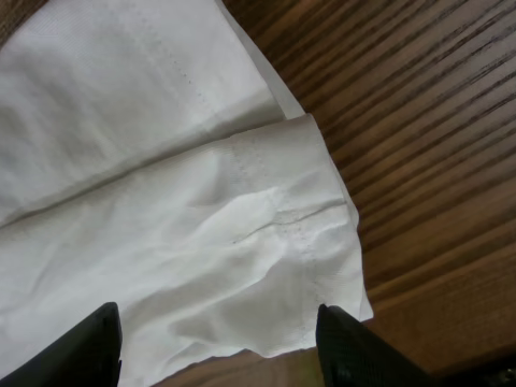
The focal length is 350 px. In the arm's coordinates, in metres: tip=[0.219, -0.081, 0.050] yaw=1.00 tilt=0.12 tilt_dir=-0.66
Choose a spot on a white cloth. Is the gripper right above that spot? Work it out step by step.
White cloth: pixel (210, 240)
Going straight down, the gripper lands at: (229, 210)
Offset right in the picture: about -0.008 m
Offset up in the picture: about -0.017 m
Picture right, in the arm's axes = (cos(yaw), sin(yaw)) = (cos(1.00), sin(1.00)) = (0.540, 0.841)
Picture up, in the arm's axes = (-sin(yaw), cos(yaw)) = (-0.841, 0.540)
Move = offset right * picture right + offset up * picture up = -0.008 * (0.540, 0.841) + (-0.017) * (-0.841, 0.540) = (0.010, -0.016) m
Target = tip + move = (0.219, -0.081) + (0.010, -0.016) = (0.229, -0.097) m
Length of the move = sqrt(0.010^2 + (-0.016)^2) = 0.019 m
Lined up (within 0.02 m)? 0.019 < 0.02, so yes
